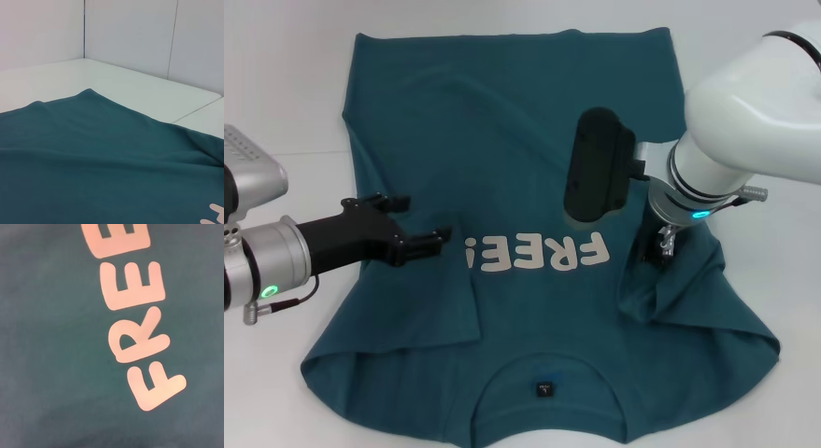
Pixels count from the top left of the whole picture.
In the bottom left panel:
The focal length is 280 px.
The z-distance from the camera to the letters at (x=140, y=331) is 21.1 cm.
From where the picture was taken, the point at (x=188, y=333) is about 22.9 cm away.
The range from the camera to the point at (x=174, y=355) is 22.1 cm.
